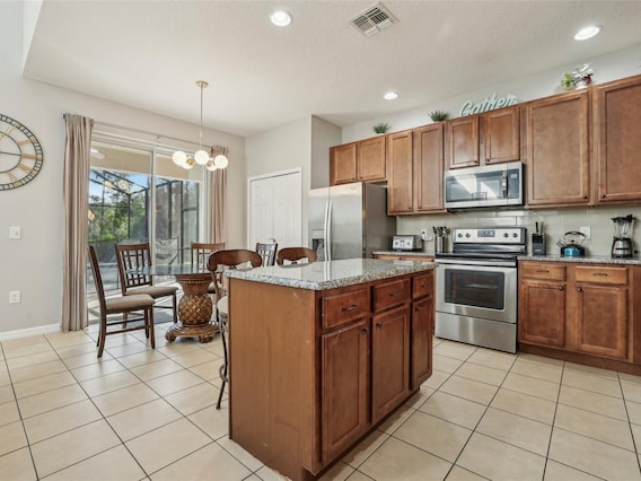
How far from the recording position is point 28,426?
190cm

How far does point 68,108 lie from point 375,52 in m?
3.59

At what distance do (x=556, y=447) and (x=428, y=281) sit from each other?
1090 mm

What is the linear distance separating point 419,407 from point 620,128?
2.87 m

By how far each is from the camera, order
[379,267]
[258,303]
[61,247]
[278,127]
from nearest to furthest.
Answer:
1. [258,303]
2. [379,267]
3. [61,247]
4. [278,127]

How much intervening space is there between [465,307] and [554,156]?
66.3 inches

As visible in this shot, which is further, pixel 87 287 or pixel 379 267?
pixel 87 287

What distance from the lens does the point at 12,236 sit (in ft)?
11.5

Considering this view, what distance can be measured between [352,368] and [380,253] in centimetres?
254

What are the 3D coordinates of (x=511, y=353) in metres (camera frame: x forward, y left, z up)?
(3.08, -1.82, -1.08)

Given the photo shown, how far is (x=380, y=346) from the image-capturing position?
5.72 feet

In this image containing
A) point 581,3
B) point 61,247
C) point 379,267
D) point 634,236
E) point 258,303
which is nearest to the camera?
point 258,303

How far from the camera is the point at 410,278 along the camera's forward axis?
2.02m

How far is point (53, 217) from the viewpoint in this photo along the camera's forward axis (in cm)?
376

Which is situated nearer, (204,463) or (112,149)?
(204,463)

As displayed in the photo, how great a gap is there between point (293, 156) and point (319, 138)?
474 mm

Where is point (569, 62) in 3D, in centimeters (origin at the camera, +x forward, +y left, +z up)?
(321, -246, 176)

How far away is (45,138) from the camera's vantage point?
369cm

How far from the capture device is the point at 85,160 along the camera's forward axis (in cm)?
388

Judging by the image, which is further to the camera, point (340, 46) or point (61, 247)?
point (61, 247)

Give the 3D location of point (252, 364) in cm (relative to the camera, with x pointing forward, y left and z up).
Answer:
(160, 34, -61)

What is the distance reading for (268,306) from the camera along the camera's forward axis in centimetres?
152

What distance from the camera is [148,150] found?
467 centimetres
